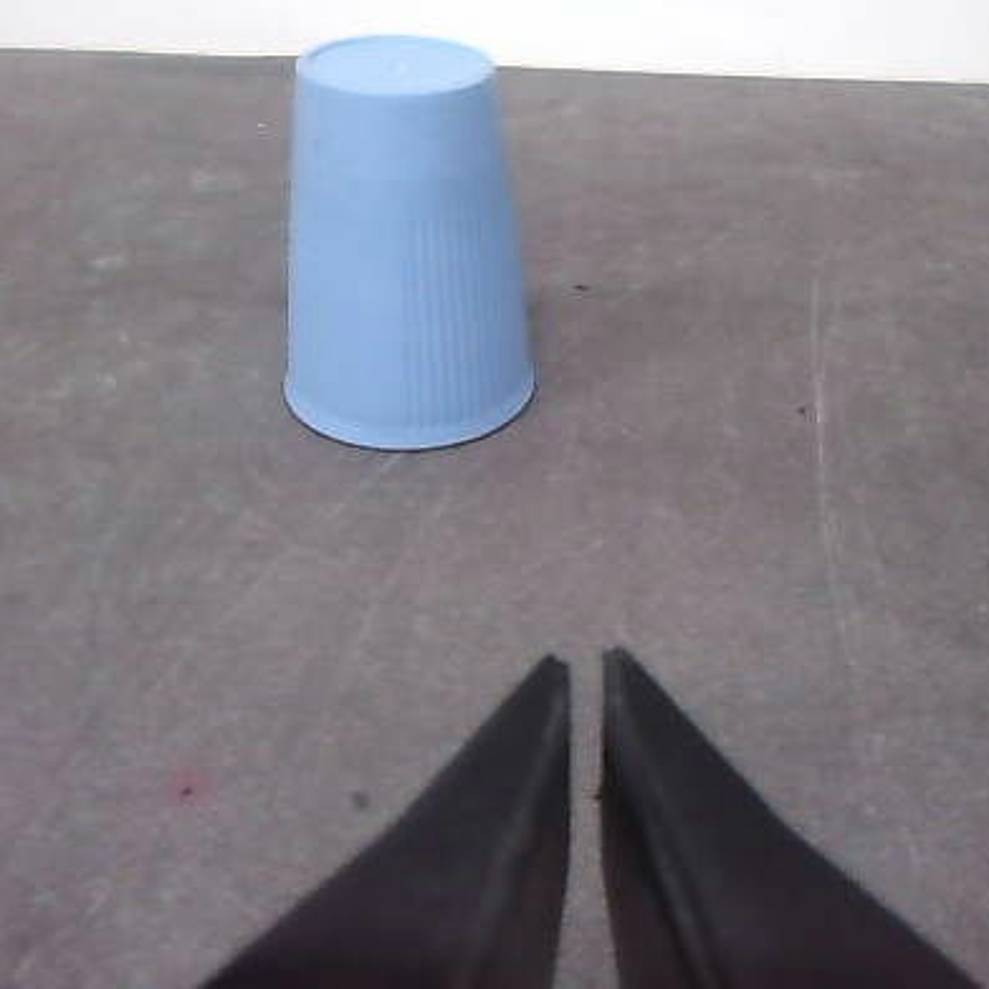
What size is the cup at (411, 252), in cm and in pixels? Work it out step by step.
Real size ≈ 12.3 cm
Edge pixels: (411, 36), (411, 448)
Size in the image = 448 − 36 = 412 px
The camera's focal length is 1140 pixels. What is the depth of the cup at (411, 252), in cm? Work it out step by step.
Depth = focal length × real size ÷ size in the image = 1140 × 12.3 ÷ 412 = 34.0 cm
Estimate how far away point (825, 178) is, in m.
0.57
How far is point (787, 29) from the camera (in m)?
0.68
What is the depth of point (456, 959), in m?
0.07
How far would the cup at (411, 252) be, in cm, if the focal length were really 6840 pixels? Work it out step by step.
Depth = focal length × real size ÷ size in the image = 6840 × 12.3 ÷ 412 = 204.2 cm
